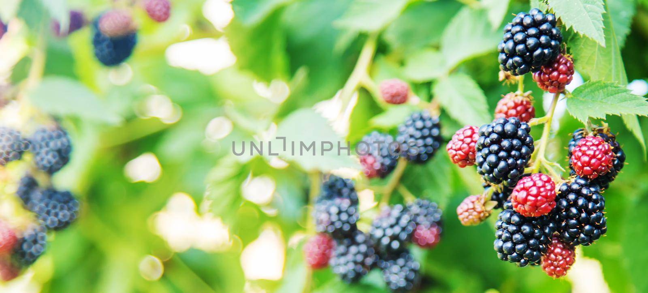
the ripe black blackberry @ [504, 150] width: 1.9 cm.
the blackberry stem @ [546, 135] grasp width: 0.2 cm.
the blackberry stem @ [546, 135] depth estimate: 23.8 cm.
